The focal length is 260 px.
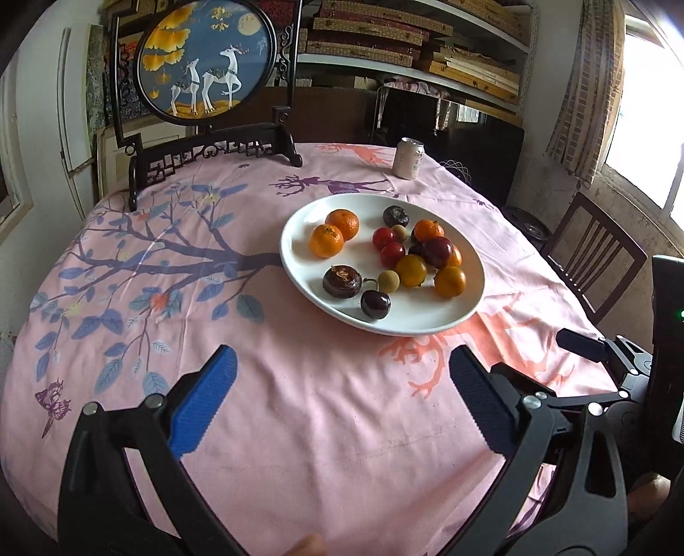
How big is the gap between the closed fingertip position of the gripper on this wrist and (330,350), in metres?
0.110

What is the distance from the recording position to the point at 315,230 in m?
0.301

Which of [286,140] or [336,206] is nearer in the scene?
[336,206]

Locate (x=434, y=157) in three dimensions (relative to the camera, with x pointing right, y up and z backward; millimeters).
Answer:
(485, 597, -1221)

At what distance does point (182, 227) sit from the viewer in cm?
34.6

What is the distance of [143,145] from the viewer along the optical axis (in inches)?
35.53

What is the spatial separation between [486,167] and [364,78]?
842 mm

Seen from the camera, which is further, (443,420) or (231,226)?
(231,226)

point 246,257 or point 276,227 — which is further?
point 276,227

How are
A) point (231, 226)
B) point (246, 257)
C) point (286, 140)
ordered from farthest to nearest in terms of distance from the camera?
point (286, 140) > point (231, 226) > point (246, 257)

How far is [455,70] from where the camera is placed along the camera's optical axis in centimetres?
96.7

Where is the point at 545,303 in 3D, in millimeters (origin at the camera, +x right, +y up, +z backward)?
(307, -47, -308)

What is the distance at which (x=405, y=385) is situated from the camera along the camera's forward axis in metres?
0.216

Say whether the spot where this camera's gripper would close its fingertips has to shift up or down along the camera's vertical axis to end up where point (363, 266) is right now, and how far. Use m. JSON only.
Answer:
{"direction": "up", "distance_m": 0.041}

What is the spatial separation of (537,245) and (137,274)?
1585 mm

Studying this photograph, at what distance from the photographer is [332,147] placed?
687 millimetres

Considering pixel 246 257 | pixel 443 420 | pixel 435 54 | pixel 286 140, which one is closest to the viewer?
pixel 443 420

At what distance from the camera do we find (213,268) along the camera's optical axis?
288 millimetres

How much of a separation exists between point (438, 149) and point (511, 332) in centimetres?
121.0

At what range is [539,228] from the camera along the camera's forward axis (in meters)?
1.186

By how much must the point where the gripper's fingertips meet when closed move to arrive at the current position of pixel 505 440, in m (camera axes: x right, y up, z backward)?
(0.051, -0.017, 0.074)

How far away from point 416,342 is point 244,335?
0.168 meters

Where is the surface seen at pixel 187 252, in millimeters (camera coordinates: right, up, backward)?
(-204, 25, -304)

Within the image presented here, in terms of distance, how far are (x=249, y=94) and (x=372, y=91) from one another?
0.841 meters

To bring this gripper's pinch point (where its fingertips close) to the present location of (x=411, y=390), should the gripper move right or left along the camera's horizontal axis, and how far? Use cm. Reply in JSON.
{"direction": "right", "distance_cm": 6.3}

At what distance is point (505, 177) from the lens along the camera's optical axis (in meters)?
1.320

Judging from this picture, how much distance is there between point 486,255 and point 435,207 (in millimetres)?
148
